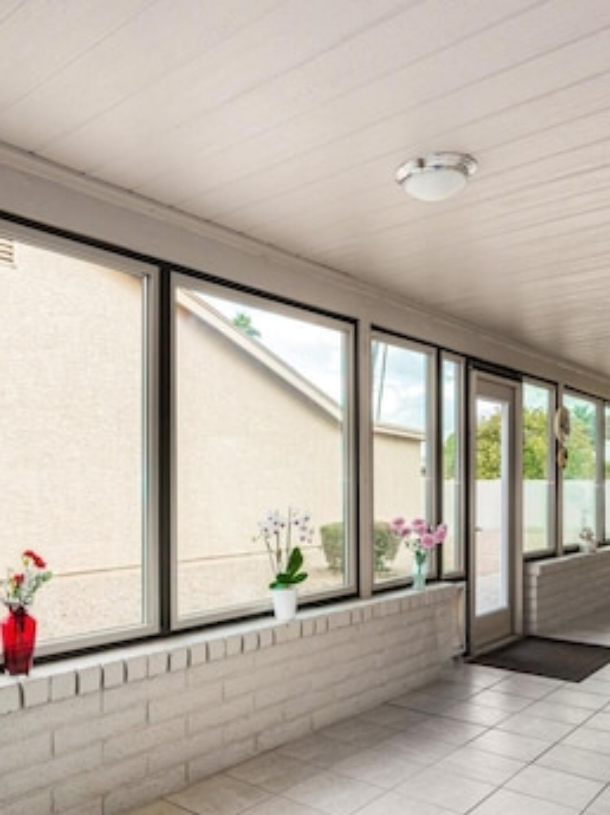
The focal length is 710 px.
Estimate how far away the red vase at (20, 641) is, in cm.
244.3
